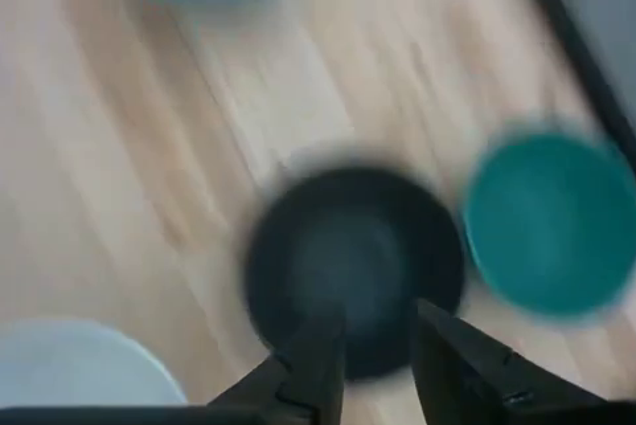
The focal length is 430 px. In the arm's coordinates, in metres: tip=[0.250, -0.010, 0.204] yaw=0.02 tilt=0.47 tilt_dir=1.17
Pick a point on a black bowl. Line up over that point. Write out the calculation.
Black bowl: at (353, 258)
Where the gripper would land: (290, 283)
Error right in the picture ≈ 0.049 m
Error up in the picture ≈ 0.018 m
Picture right, in the arm's axes = (cos(yaw), sin(yaw)) = (cos(0.02), sin(0.02)) = (1.000, 0.020)
Picture up, in the arm's axes = (-sin(yaw), cos(yaw)) = (-0.020, 1.000)
Move = error right * picture right + error up * picture up = 0.049 * (1.000, 0.020) + 0.018 * (-0.020, 1.000) = (0.049, 0.019) m
Goal = tip + move = (0.250, -0.010) + (0.049, 0.019) = (0.299, 0.009) m
Distance to move = sqrt(0.049^2 + 0.019^2) = 0.053 m
Lined up to begin with (within 0.02 m)? 0.053 >= 0.02, so no
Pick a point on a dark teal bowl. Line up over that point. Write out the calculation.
Dark teal bowl: at (554, 220)
Where the gripper would land: (290, 283)
Error right in the picture ≈ 0.213 m
Error up in the picture ≈ 0.049 m
Picture right, in the arm's axes = (cos(yaw), sin(yaw)) = (cos(0.02), sin(0.02)) = (1.000, 0.020)
Picture up, in the arm's axes = (-sin(yaw), cos(yaw)) = (-0.020, 1.000)
Move = error right * picture right + error up * picture up = 0.213 * (1.000, 0.020) + 0.049 * (-0.020, 1.000) = (0.212, 0.053) m
Goal = tip + move = (0.250, -0.010) + (0.212, 0.053) = (0.462, 0.043) m
Distance to move = sqrt(0.212^2 + 0.053^2) = 0.219 m
Lined up to begin with (within 0.02 m)? 0.219 >= 0.02, so no
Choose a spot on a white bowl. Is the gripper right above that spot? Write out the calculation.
White bowl: at (44, 385)
Where the gripper would land: (290, 283)
Error right in the picture ≈ -0.164 m
Error up in the picture ≈ -0.068 m
Picture right, in the arm's axes = (cos(yaw), sin(yaw)) = (cos(0.02), sin(0.02)) = (1.000, 0.020)
Picture up, in the arm's axes = (-sin(yaw), cos(yaw)) = (-0.020, 1.000)
Move = error right * picture right + error up * picture up = -0.164 * (1.000, 0.020) + (-0.068) * (-0.020, 1.000) = (-0.163, -0.071) m
Goal = tip + move = (0.250, -0.010) + (-0.163, -0.071) = (0.087, -0.081) m
Distance to move = sqrt((-0.163)^2 + (-0.071)^2) = 0.178 m
Lined up (within 0.02 m)? 0.178 >= 0.02, so no
